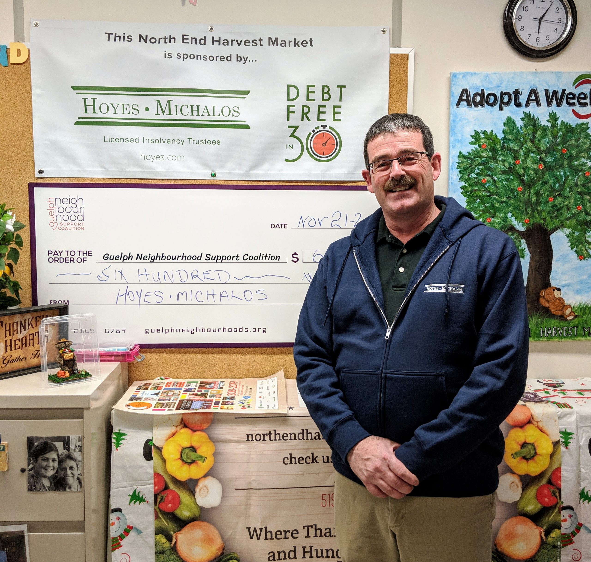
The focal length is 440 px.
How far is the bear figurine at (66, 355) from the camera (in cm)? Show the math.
Opposite edges: (63, 338), (66, 377)
True size ≈ 13.0 cm
Size in pixels = sqrt((66 - 63)^2 + (377 - 338)^2) = 39 px
Depth = focal length * true size / size in pixels = 440 * 13.0 / 39 = 146.7 cm
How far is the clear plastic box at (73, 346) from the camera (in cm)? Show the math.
Opposite edges: (69, 314), (69, 383)
True size ≈ 24.6 cm
Size in pixels = 383 - 314 = 69 px
Depth = focal length * true size / size in pixels = 440 * 24.6 / 69 = 156.9 cm
